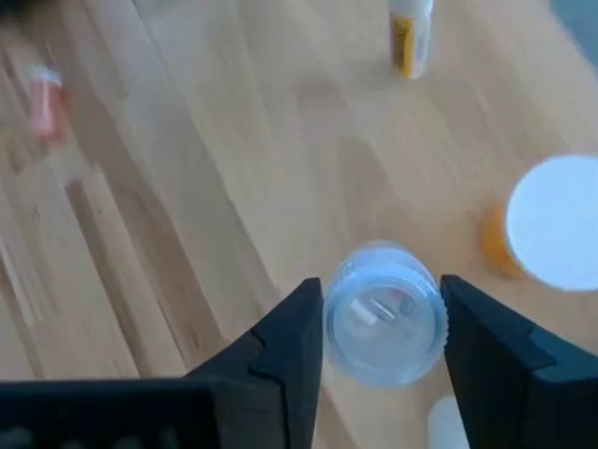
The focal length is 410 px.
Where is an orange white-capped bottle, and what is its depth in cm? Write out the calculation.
Pixel: (567, 231)
Edges: (551, 286), (588, 155)
Size in the image = √((588 − 551)² + (286 − 155)²) = 136 px
Actual size ≈ 4.6 cm
Depth = focal length × actual size ÷ size in the image = 410 × 4.6 ÷ 136 = 13.9 cm
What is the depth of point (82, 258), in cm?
38.5
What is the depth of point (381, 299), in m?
0.096
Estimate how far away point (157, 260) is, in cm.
37.5
